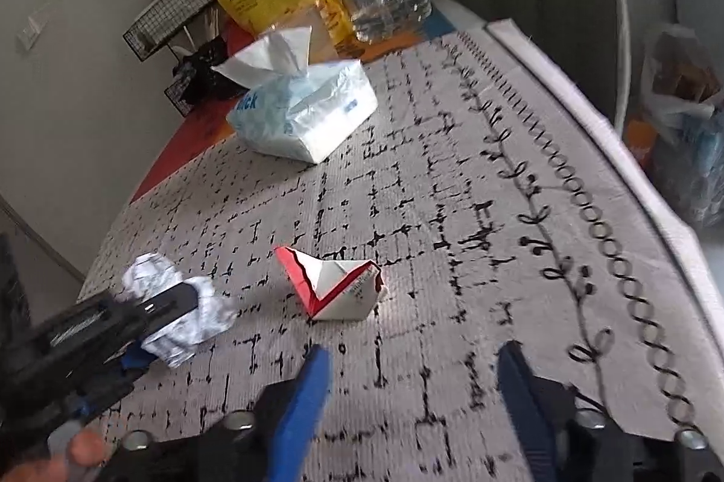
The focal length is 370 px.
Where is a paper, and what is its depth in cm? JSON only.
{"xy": [332, 287], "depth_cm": 20.0}
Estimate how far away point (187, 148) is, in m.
0.54
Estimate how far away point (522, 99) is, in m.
0.26
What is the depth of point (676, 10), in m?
0.71
